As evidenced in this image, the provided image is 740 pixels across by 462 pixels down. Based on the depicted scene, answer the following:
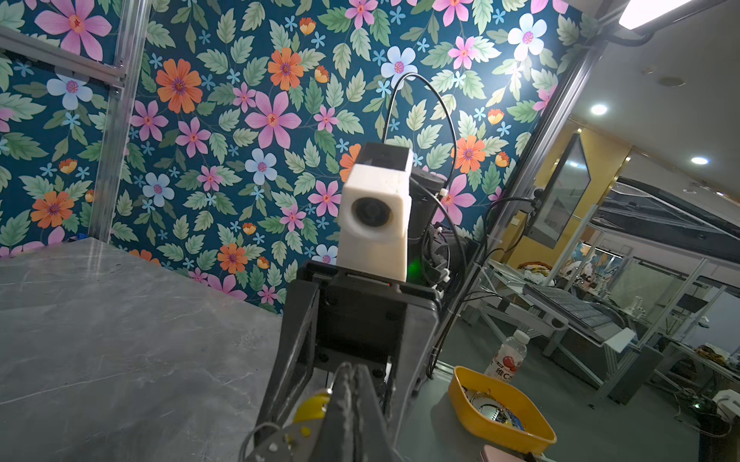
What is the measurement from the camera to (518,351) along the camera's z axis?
2.547 feet

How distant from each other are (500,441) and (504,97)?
758mm

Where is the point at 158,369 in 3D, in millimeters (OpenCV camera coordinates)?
(-348, 226, 459)

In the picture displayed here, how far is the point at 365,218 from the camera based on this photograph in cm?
14.8

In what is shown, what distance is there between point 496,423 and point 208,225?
0.868 metres

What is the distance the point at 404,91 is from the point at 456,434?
0.767 meters

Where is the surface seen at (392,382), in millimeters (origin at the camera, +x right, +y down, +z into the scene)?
(20, 74, 137)

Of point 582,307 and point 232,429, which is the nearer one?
point 232,429

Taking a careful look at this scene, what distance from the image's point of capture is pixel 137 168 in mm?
710

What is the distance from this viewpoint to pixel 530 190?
66.0cm

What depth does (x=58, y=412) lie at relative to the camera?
35.1 centimetres

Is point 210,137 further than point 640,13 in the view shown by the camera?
Yes

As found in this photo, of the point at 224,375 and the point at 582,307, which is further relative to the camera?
the point at 582,307

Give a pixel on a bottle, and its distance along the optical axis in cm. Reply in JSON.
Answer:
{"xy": [507, 362], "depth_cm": 78.2}

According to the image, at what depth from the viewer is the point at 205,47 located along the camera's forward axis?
0.635m

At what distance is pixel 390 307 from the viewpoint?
0.172 meters

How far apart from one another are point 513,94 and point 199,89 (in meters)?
0.782

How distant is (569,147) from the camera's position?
51.0 centimetres
